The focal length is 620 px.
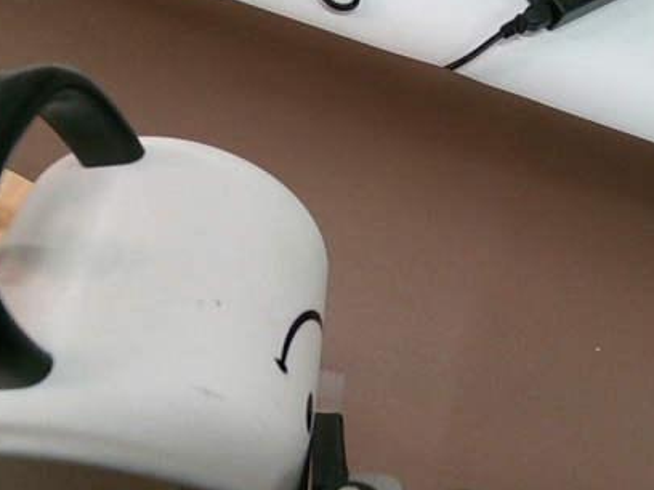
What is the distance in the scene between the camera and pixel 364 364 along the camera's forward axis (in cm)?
45.3

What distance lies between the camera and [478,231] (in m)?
0.491

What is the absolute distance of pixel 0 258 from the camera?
0.126m

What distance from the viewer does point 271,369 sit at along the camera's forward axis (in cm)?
12.9

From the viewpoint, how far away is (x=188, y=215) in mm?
136

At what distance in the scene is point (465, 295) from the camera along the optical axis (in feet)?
1.565

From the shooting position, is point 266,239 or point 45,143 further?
point 45,143

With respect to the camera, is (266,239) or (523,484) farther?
(523,484)

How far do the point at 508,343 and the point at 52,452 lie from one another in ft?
1.368

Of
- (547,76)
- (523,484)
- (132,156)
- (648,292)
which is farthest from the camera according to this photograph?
(547,76)

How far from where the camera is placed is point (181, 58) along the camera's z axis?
488mm

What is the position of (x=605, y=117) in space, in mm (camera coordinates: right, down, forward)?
(252, -116, 551)

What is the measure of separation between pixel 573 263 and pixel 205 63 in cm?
33.5

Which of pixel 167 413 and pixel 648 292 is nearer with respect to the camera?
pixel 167 413

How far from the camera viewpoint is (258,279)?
0.448 ft

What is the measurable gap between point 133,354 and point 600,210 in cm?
48.2

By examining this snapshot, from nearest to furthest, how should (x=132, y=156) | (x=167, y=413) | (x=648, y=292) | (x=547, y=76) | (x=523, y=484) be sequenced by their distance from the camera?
1. (x=167, y=413)
2. (x=132, y=156)
3. (x=523, y=484)
4. (x=648, y=292)
5. (x=547, y=76)

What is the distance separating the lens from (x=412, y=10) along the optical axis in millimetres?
545

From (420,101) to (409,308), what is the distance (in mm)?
173

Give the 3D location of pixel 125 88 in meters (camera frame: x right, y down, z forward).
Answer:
(-0.154, -0.120, 0.474)

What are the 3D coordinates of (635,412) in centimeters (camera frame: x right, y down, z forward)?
(23.7, 12.9, 47.6)

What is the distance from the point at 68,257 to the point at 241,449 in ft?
0.165

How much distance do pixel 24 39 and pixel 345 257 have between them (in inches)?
11.71
